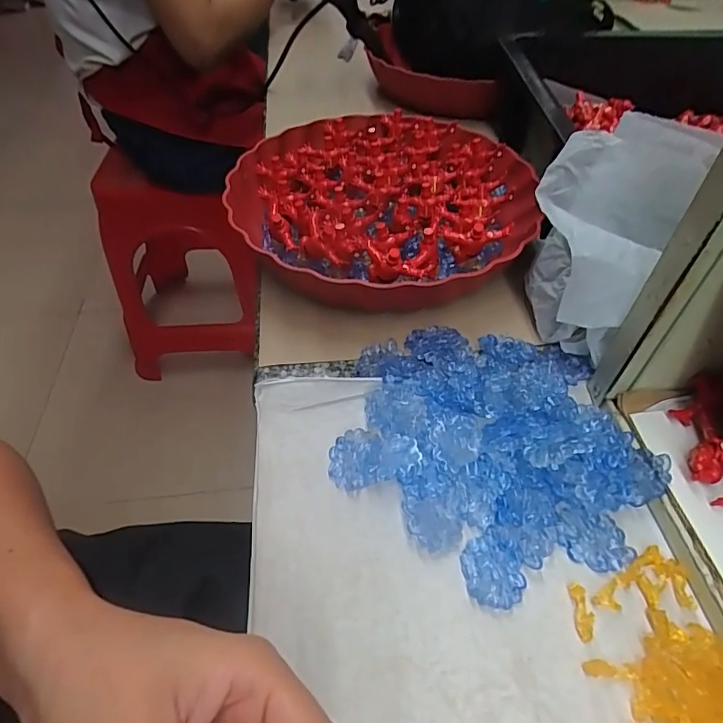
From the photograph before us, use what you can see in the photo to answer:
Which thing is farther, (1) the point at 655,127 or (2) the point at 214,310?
(2) the point at 214,310

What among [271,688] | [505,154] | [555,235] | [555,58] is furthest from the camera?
[555,58]

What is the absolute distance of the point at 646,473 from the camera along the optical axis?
26.4 cm

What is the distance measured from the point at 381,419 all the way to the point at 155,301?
1.379 metres

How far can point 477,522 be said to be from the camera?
25.9cm

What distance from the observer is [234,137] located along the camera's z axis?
81.0 centimetres

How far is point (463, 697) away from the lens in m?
0.212

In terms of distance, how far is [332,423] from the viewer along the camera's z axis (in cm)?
30.0

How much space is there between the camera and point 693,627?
0.744ft

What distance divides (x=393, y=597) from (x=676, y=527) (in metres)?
0.150

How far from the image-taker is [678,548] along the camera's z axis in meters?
0.249

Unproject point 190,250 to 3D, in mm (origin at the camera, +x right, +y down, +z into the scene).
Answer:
(-503, -328, 1444)

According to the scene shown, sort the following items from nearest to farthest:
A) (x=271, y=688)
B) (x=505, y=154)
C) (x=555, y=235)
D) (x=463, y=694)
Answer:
(x=271, y=688)
(x=463, y=694)
(x=555, y=235)
(x=505, y=154)

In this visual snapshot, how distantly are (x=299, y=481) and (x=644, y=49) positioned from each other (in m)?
0.699

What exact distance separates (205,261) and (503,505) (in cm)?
136.7

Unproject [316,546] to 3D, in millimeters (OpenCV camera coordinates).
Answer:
(-23, 95, 252)

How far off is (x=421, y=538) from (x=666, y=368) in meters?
0.169

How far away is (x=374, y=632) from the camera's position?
0.228m

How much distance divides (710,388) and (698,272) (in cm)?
9.0

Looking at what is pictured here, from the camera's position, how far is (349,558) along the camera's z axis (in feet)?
0.819

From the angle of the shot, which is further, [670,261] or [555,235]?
[555,235]

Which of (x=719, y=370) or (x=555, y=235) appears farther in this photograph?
(x=555, y=235)

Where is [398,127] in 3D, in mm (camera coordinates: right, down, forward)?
(34, -214, 449)
